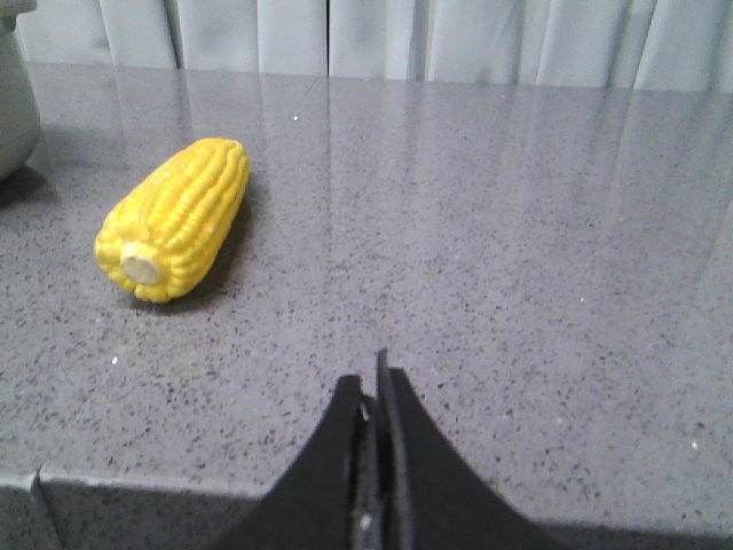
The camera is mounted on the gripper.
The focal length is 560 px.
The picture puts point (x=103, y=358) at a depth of 23.8 cm.
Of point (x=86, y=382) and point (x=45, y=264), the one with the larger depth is point (x=45, y=264).
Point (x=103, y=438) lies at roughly 20.0 cm from the camera.
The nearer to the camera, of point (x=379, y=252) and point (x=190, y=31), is point (x=379, y=252).
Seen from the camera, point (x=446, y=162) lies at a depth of 46.4 cm.
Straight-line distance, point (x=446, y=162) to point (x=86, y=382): 32.5 cm.
